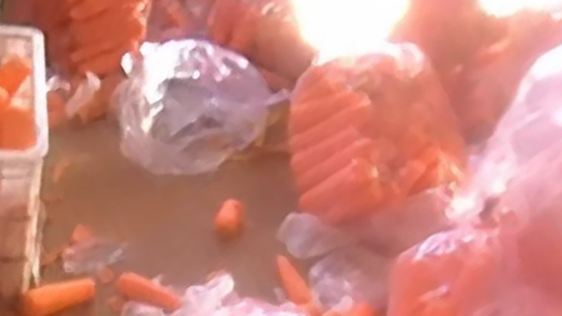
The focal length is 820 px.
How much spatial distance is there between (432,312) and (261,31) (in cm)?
79.0

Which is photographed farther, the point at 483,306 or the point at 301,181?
the point at 301,181

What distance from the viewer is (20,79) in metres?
1.219

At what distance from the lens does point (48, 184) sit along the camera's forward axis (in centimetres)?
132.3

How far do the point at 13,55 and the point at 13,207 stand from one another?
0.315 metres

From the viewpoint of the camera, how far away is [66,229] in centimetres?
125.4

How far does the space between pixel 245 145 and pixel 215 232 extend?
288mm

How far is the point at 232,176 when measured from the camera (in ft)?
4.635

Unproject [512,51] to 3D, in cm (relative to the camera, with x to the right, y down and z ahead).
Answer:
(40.3, -18.4, 157.3)

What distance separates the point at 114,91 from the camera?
1.517 m

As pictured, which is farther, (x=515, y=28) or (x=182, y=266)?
(x=515, y=28)

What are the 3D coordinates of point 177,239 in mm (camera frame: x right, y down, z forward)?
(-164, 129, 1294)

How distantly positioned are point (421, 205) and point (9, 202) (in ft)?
2.181

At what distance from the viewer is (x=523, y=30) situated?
154.8cm

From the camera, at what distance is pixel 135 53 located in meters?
1.462

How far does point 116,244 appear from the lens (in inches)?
49.38

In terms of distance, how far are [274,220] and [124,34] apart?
0.481m

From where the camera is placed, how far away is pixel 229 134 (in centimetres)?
155.8

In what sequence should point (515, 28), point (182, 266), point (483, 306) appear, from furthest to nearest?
point (515, 28)
point (182, 266)
point (483, 306)

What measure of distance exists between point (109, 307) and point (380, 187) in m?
0.461

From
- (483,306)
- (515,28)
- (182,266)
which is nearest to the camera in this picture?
(483,306)

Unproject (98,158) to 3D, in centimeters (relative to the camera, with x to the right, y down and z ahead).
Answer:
(-31.4, -0.2, 138.0)
